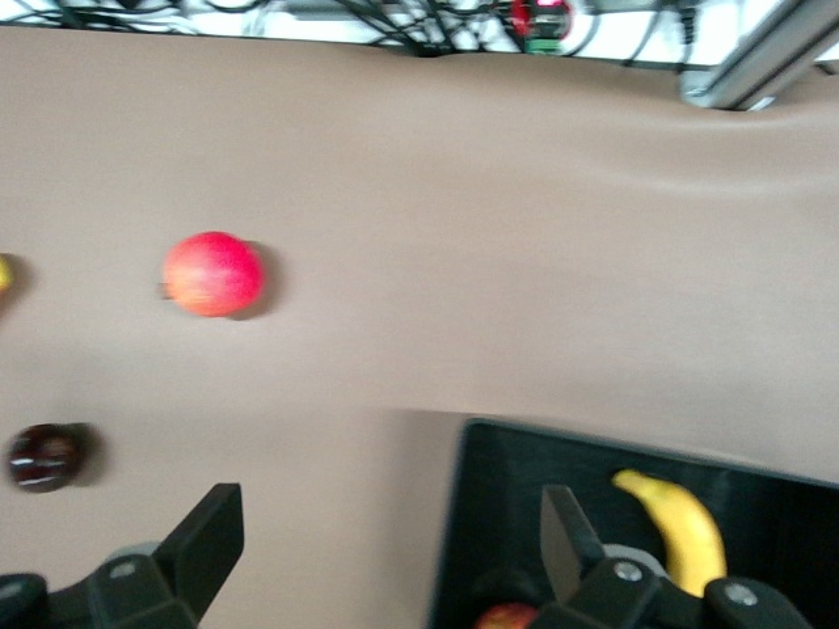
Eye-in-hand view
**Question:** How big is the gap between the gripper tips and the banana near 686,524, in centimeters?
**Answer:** That's about 36.1 cm.

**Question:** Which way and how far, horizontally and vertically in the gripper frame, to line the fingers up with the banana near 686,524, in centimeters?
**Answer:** The gripper should go 22.9 cm right and 13.1 cm down.

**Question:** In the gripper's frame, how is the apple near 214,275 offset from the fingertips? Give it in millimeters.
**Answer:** Measured from the fingertips in gripper coordinates, the apple near 214,275 lies 164 mm left, 76 mm up and 263 mm forward.

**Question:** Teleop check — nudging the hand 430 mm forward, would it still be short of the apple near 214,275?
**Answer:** No

